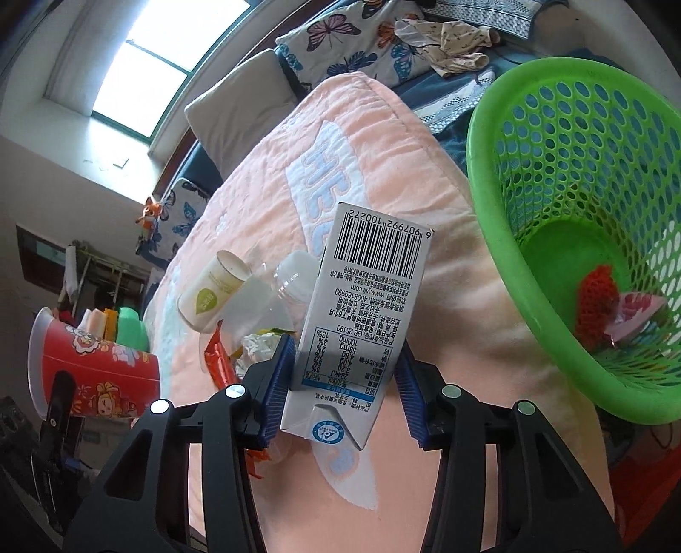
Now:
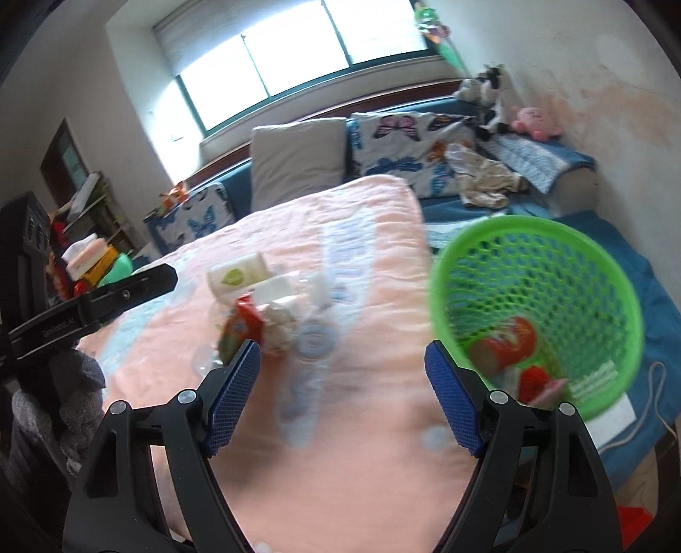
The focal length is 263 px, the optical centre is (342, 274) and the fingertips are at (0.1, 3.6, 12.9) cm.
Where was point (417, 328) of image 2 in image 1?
[486, 296]
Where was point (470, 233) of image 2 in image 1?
[497, 98]
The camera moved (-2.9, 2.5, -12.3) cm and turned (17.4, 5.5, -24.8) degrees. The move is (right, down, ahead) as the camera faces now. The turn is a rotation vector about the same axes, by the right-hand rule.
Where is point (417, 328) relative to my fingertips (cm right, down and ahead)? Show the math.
In image 1: (486, 296)
Lens distortion: large, but it mostly cancels out here
With the camera's turn undone = (486, 296) rotated by (-17.4, -5.5, 24.8) degrees = (428, 435)
Shift in y = 435 - 328 = 107 px
Pixels from centre = 435 - 274 = 161 px
Depth = (focal length * move down - pixels from centre * move ahead) / shift = (263 * 2.5 - 161 * (-12.3)) / 107 = (657.5 - (-1980.3)) / 107 = 2637.8 / 107 = 24.7 cm
Right of the camera ≈ 7.4 cm
Down from the camera ≈ 5.3 cm
From the fingertips = (right, down, depth) - fingertips = (7.4, 5.3, 24.7) - (0.1, 3.6, 12.9) = (7.3, 1.7, 11.8) cm
If I closed now, would that point be between the fingertips? no
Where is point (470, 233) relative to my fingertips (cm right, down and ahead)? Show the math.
In image 1: (497, 98)
Lens distortion: too large to triangulate
Estimated depth ≈ 28.8 cm
Right of the camera ≈ 15.4 cm
Down from the camera ≈ -5.0 cm
From the fingertips = (right, down, depth) - fingertips = (15.4, -5.0, 28.8) - (0.1, 3.6, 12.9) = (15.3, -8.6, 15.9) cm
If I closed now, would that point be between the fingertips? no
